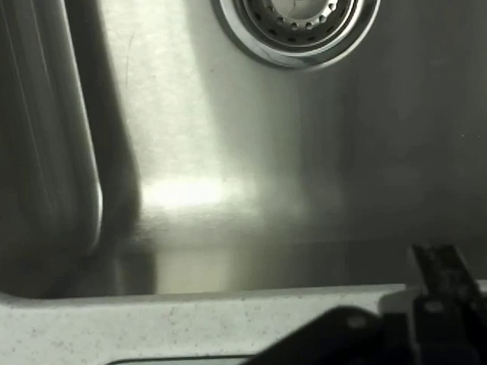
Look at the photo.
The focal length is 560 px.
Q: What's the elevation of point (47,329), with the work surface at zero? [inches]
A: ~0.0 in.
